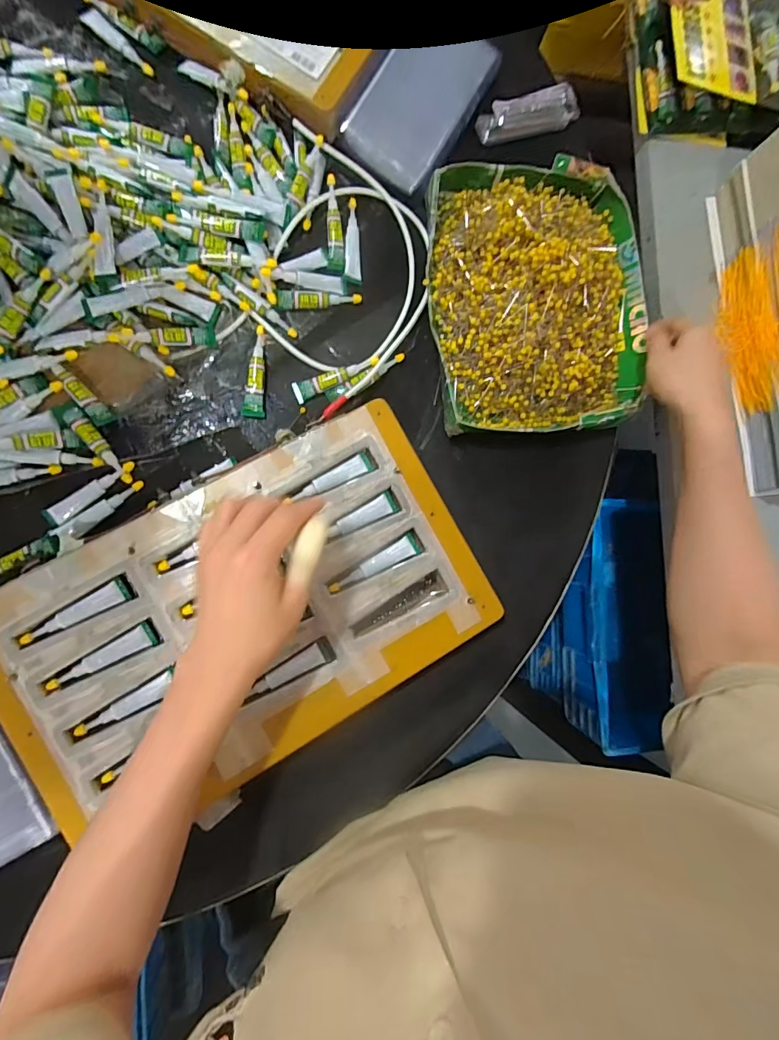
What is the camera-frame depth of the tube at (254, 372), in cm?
42.8
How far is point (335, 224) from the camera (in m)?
0.45
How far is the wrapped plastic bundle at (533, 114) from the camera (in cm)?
50.3
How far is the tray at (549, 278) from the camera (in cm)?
45.4
